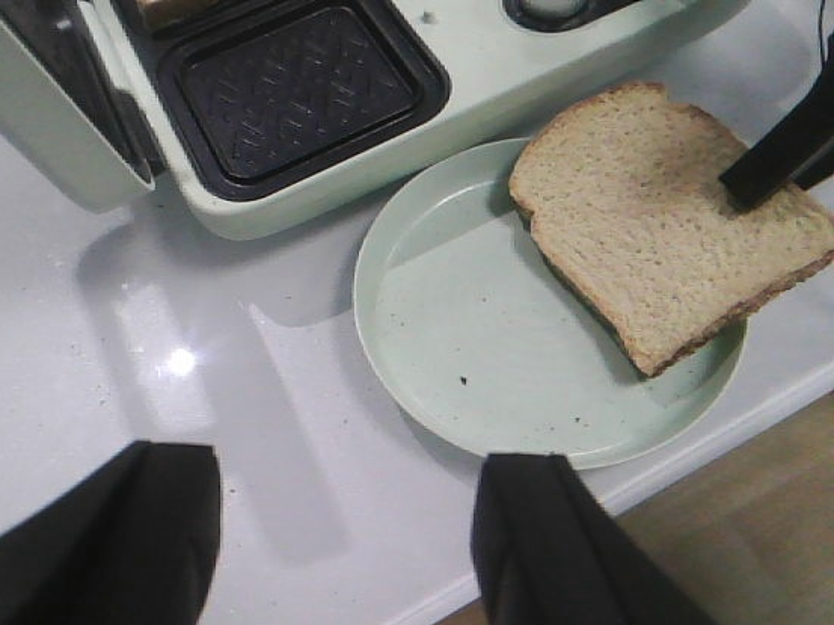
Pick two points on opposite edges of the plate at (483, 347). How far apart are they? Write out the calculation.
Real span ~ 18.0 cm
Edges: (386, 207), (662, 443)
Apparent span = sqrt((662 - 386)**2 + (443 - 207)**2) = 363 px
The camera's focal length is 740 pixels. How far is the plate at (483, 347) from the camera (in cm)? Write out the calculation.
Depth = focal length * real span / apparent span = 740 * 18.0 / 363 = 36.7 cm
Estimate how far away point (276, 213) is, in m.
0.370
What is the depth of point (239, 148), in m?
0.383
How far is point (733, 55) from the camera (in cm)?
45.1
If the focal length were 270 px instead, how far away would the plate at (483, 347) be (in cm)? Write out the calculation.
Depth = focal length * real span / apparent span = 270 * 18.0 / 363 = 13.4 cm
